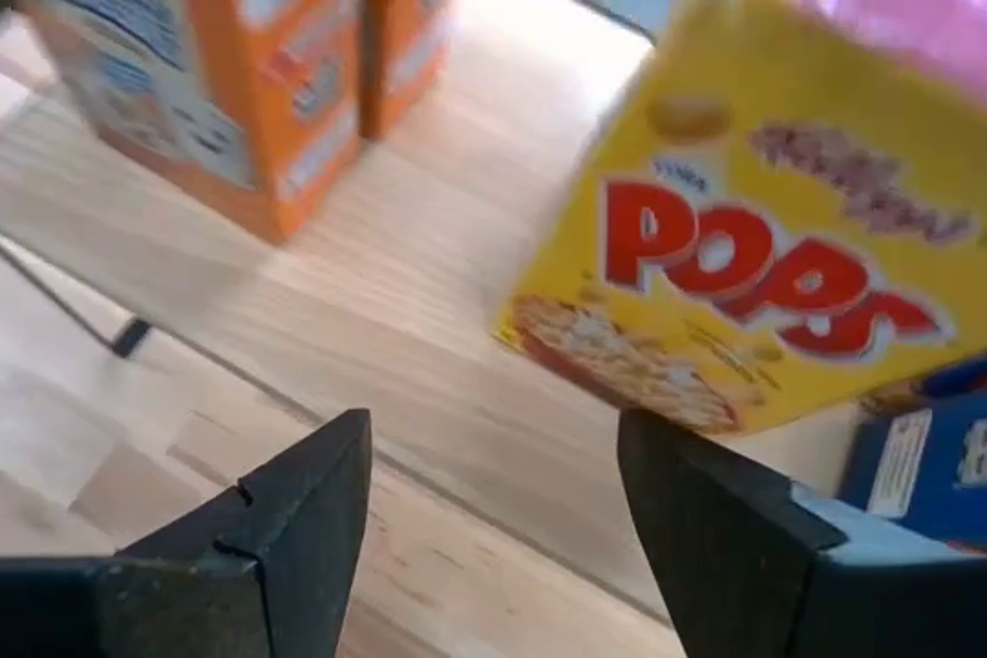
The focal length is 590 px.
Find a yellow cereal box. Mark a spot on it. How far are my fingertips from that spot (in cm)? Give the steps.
Where the fingertips would meet: pixel (503, 430), depth ~ 10.9 cm
Yellow cereal box: pixel (774, 265), depth ~ 9.9 cm
Forward = object depth - fingertip depth = 9.9 - 10.9 = -1.0 cm
Right of the fingertips ~ 4.4 cm
Down from the fingertips ~ -2.9 cm
Total distance = sqrt(forward**2 + right**2 + down**2) = sqrt((-1.0)**2 + 4.4**2 + (-2.9)**2) = 5.4 cm
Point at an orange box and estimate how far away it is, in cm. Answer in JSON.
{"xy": [212, 81], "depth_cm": 12.3}
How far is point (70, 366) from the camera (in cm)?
30.2
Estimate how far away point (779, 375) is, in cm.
12.2
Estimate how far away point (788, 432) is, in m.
0.184
